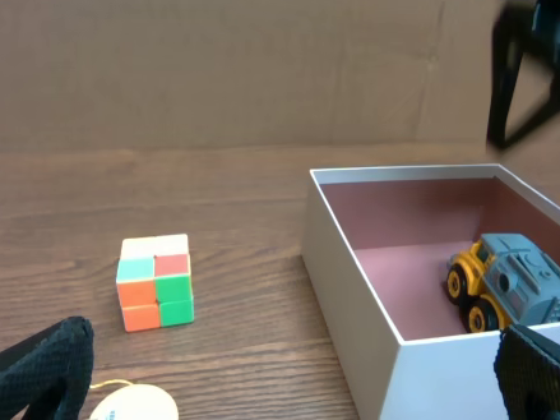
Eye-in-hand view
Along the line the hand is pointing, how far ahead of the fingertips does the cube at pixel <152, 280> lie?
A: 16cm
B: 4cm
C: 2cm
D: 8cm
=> A
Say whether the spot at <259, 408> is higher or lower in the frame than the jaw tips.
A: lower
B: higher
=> A
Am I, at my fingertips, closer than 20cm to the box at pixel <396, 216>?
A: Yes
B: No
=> B
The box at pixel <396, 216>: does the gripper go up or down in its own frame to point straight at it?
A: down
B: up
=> A
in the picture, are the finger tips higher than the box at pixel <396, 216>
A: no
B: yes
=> A
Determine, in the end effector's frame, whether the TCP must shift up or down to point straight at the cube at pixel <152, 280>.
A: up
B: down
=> B
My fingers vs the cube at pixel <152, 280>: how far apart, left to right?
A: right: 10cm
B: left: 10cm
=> B
